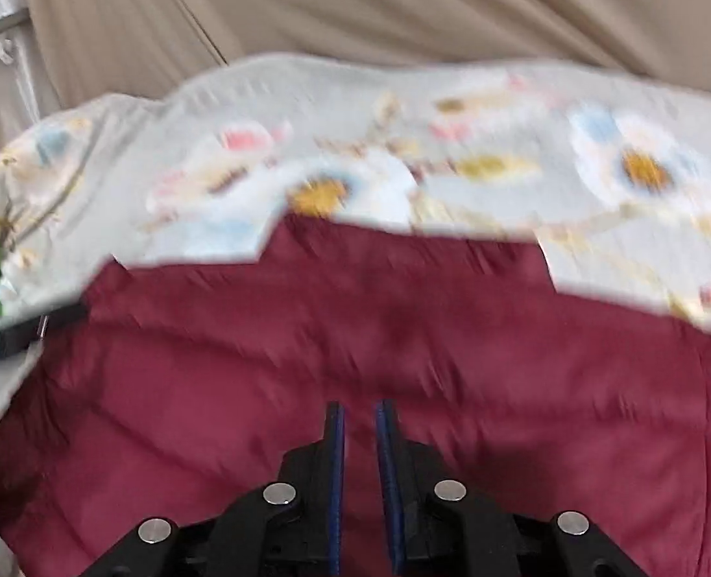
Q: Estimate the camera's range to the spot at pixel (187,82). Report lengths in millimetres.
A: 610 mm
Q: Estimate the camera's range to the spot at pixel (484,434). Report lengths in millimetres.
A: 168 mm
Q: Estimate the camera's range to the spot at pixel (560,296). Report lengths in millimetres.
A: 212 mm
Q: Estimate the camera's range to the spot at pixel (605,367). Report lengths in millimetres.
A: 175 mm
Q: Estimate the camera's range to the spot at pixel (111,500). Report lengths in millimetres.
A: 163 mm
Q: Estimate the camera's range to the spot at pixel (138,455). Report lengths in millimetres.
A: 181 mm
